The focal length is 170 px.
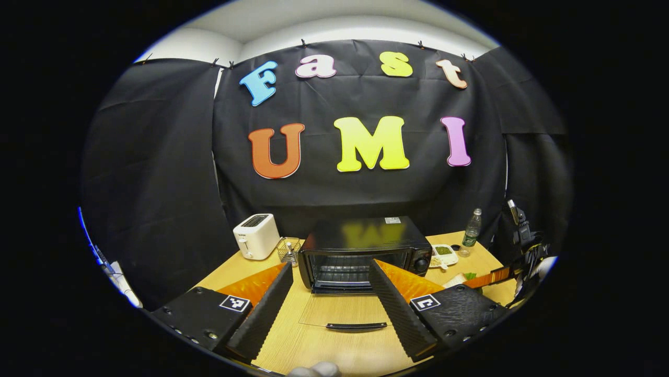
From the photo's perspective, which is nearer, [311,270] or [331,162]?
[311,270]

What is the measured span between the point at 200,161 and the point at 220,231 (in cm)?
44.9

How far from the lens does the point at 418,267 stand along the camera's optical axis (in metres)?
0.314

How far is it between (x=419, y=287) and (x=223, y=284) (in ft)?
1.932

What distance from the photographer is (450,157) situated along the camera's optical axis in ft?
2.074

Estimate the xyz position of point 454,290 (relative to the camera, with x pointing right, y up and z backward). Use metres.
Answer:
(0.072, -0.066, -0.061)

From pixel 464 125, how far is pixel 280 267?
0.972 metres

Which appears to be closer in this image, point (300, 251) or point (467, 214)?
point (300, 251)

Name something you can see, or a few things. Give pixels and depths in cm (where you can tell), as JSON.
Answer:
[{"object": "black electric oven", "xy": [366, 246], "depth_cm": 35.3}, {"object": "white toaster", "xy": [256, 235], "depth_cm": 52.9}, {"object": "small wire basket", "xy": [288, 249]}]

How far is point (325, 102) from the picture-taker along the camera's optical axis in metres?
0.694

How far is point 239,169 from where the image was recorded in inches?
29.62

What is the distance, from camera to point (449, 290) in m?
0.063

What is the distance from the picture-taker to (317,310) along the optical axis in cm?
33.0

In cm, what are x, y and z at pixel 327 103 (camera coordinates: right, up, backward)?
(-2.4, 48.2, -69.4)

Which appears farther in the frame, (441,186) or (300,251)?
(441,186)

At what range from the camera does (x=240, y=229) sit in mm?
524

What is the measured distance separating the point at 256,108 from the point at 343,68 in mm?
517

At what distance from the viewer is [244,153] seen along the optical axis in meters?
0.745
